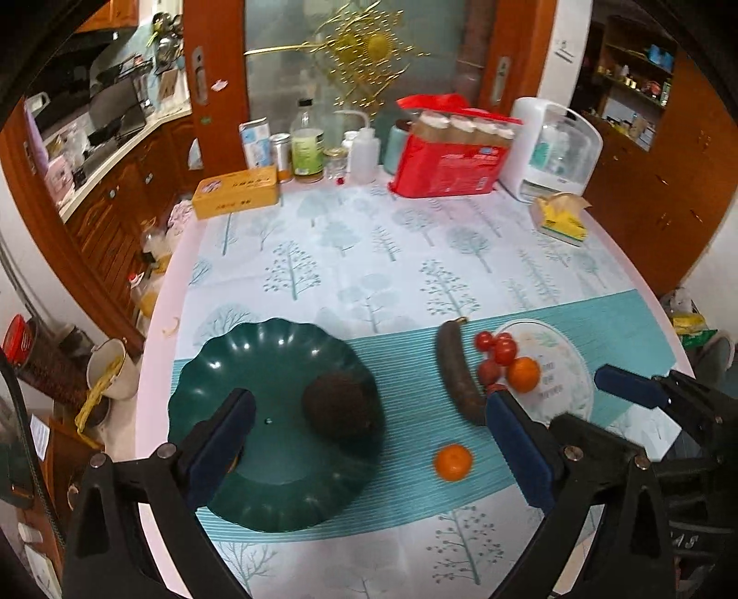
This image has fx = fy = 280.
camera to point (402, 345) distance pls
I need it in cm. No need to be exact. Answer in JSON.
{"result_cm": 35}
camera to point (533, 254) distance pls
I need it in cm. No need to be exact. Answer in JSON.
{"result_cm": 50}
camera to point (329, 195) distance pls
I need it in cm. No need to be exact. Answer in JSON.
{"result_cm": 56}
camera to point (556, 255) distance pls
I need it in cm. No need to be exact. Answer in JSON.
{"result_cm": 51}
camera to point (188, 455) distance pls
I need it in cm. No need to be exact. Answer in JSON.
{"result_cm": 6}
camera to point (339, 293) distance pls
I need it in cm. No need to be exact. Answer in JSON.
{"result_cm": 40}
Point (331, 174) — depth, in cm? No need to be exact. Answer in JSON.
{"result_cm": 60}
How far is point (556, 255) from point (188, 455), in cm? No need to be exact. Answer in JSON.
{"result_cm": 67}
